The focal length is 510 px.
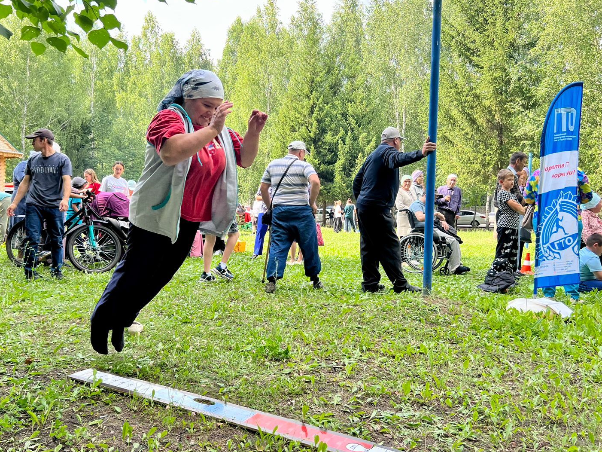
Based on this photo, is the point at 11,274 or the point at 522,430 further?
the point at 11,274

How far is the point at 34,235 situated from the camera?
696 cm

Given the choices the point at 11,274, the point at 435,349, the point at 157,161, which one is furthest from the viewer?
the point at 11,274

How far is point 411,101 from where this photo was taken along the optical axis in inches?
1470

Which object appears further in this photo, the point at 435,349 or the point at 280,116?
the point at 280,116

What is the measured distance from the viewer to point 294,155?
24.0ft

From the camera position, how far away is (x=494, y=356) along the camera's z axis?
4108 mm

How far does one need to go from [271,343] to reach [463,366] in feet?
4.76

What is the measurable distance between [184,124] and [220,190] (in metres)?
0.54

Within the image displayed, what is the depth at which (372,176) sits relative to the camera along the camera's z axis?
663 centimetres

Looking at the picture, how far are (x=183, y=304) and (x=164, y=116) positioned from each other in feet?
10.9

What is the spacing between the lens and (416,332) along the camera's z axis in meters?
4.73

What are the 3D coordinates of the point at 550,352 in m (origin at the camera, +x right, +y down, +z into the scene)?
(1.99, 1.01, 4.15)

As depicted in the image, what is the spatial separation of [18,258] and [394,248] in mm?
6302

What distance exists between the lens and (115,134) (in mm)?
42661

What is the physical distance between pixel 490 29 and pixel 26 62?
1225 inches

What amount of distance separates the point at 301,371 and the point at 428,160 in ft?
10.8

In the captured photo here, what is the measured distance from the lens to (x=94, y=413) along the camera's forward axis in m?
2.83

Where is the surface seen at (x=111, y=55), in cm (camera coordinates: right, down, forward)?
(-1684, -1512, 4523)

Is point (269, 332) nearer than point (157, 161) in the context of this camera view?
No

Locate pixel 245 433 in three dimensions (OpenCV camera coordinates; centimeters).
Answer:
(-29, 108, 265)

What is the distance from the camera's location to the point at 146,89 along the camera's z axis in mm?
44358

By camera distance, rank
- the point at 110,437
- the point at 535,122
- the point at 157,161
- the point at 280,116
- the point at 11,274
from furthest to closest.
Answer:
1. the point at 280,116
2. the point at 535,122
3. the point at 11,274
4. the point at 157,161
5. the point at 110,437
